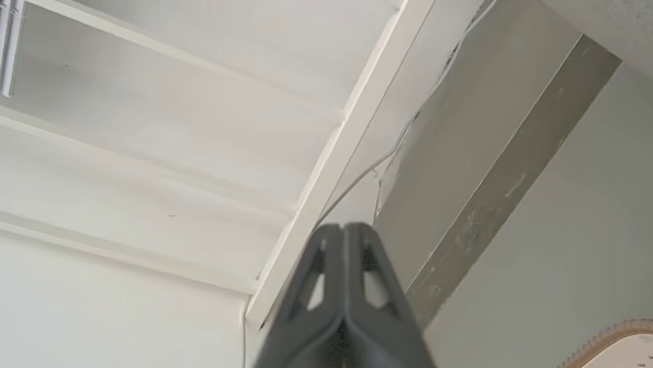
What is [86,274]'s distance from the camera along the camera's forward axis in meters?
0.957

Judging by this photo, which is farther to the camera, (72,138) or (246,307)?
(246,307)

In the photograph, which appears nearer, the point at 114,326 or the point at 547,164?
the point at 547,164

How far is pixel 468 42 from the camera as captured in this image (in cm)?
94.5

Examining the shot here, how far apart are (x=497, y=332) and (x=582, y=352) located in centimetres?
31.3

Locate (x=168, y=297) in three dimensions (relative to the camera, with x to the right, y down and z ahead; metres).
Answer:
(-0.296, 0.213, 1.003)

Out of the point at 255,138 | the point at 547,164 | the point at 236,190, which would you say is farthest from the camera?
the point at 255,138

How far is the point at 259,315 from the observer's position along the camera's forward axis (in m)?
1.049

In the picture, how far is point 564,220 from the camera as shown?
69.5 centimetres

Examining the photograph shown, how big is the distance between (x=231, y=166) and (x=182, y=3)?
32.5cm

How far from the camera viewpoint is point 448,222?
2.685ft

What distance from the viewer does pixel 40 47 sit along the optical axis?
0.980 meters

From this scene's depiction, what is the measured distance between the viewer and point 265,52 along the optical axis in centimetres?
103.8

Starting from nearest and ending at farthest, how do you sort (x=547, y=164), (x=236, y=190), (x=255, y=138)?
(x=547, y=164) → (x=236, y=190) → (x=255, y=138)

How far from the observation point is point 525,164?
75.6 centimetres

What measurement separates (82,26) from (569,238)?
34.27 inches

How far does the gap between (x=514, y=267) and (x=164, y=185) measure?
65.3cm

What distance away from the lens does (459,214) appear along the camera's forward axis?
0.798 meters

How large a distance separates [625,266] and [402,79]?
574 mm

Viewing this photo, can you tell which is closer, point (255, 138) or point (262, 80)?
point (262, 80)

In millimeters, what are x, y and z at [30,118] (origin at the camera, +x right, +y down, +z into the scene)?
(-445, -99, 805)

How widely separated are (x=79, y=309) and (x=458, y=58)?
80.5 centimetres

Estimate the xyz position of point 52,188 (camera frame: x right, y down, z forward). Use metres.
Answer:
(-0.493, 0.009, 0.961)
